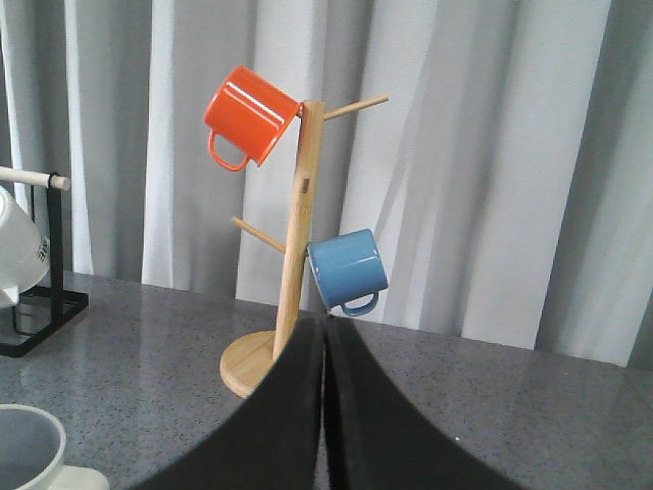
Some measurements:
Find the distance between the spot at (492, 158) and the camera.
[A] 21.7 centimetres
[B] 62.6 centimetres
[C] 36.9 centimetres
B
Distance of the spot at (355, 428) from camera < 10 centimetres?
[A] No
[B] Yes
B
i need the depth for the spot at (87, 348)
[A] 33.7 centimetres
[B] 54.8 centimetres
B
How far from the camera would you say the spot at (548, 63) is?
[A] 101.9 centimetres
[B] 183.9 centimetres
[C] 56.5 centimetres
C
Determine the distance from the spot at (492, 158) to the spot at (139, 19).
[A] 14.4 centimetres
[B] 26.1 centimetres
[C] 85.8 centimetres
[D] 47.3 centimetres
D
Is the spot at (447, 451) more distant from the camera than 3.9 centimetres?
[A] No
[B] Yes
B
